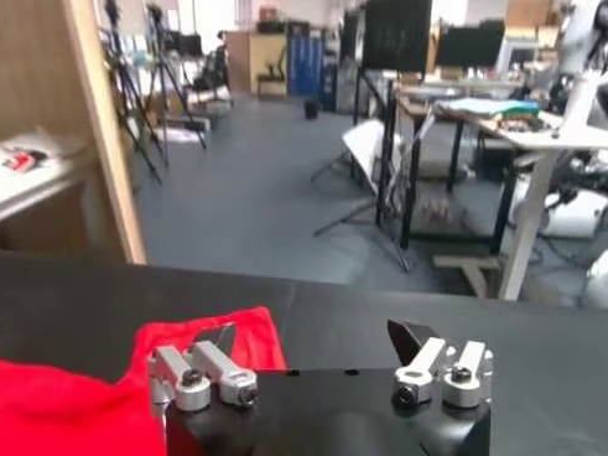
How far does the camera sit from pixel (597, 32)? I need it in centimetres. 209.3 cm
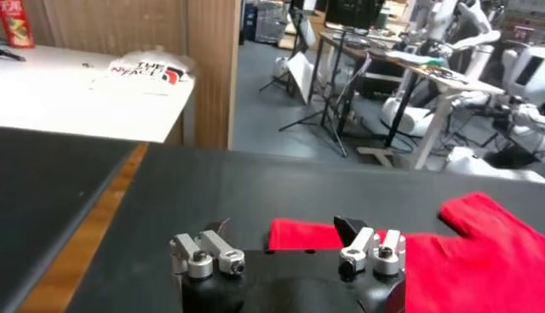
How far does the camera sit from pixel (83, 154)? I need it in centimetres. 47.0 cm
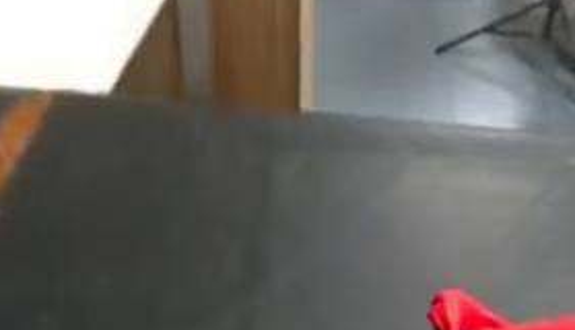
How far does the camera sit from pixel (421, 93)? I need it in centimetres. 207.3 cm
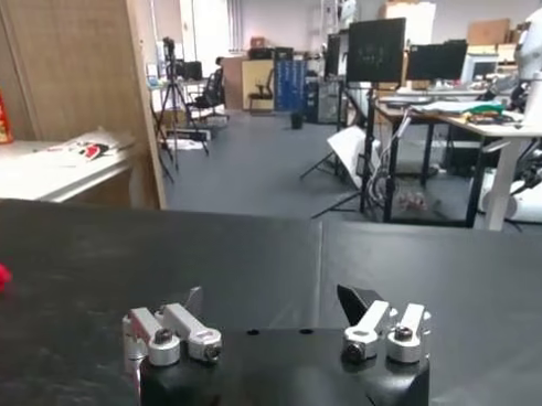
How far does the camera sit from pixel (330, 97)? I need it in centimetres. 617.1 cm
